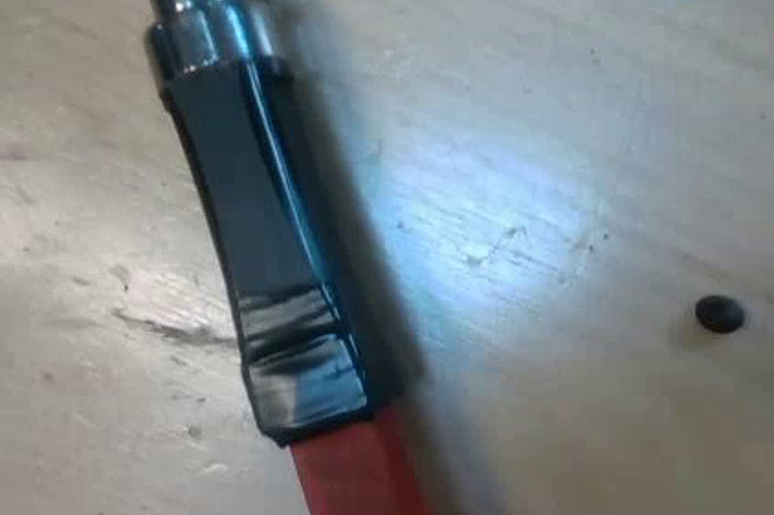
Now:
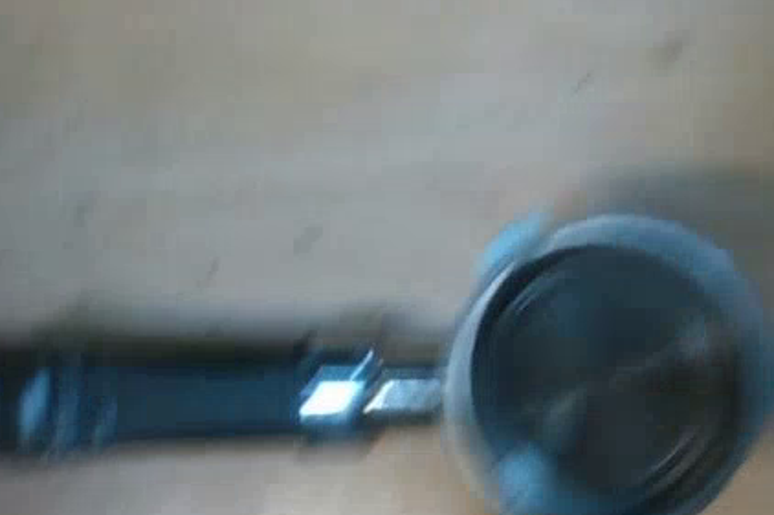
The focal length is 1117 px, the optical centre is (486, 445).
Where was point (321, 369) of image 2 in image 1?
out of view
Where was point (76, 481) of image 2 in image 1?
out of view
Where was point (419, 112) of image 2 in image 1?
out of view
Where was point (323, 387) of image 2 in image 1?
out of view
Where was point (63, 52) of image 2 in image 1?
out of view
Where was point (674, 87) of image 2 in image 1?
out of view
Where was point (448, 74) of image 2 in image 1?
out of view
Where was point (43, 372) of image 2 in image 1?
out of view
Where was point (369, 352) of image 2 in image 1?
out of view
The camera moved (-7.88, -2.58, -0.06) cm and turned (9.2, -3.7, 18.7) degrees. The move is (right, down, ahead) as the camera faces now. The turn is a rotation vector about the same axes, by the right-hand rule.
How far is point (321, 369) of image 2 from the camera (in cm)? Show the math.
In image 1: out of view, so can't triangulate
Depth ≈ 23.5 cm
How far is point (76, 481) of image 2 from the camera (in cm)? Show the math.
In image 1: out of view, so can't triangulate
Depth ≈ 26.4 cm
